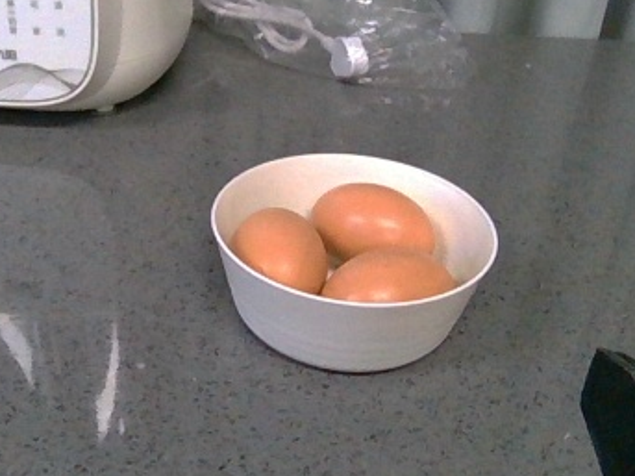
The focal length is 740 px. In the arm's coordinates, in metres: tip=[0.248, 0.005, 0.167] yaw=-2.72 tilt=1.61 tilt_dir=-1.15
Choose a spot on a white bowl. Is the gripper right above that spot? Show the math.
White bowl: pixel (323, 332)
Spot straight below the gripper: below the image
Gap right in the image ≈ 0.031 m
Gap up in the image ≈ 0.147 m
Image right, in the arm's axes = (cos(yaw), sin(yaw)) = (cos(-2.72), sin(-2.72)) = (-0.912, -0.409)
Image up, in the arm's axes = (-sin(yaw), cos(yaw)) = (0.409, -0.912)
Move = gap right × image right + gap up × image up = 0.031 × (-0.912, -0.409) + 0.147 × (0.409, -0.912) = (0.032, -0.147) m
Target = tip + move = (0.248, 0.005) + (0.032, -0.147) = (0.280, -0.142) m
Distance to move = √(0.032² + (-0.147)²) = 0.150 m
Lined up (within 0.02 m)? 0.150 ≥ 0.02, so no
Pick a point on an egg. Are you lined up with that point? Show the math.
Egg: pixel (276, 243)
Spot straight below the gripper: below the image
Gap right in the image ≈ 0.016 m
Gap up in the image ≈ 0.187 m
Image right, in the arm's axes = (cos(yaw), sin(yaw)) = (cos(-2.72), sin(-2.72)) = (-0.912, -0.409)
Image up, in the arm's axes = (-sin(yaw), cos(yaw)) = (0.409, -0.912)
Move = gap right × image right + gap up × image up = 0.016 × (-0.912, -0.409) + 0.187 × (0.409, -0.912) = (0.062, -0.177) m
Target = tip + move = (0.248, 0.005) + (0.062, -0.177) = (0.310, -0.172) m
Distance to move = √(0.062² + (-0.177)²) = 0.188 m
Lined up (within 0.02 m)? 0.188 ≥ 0.02, so no
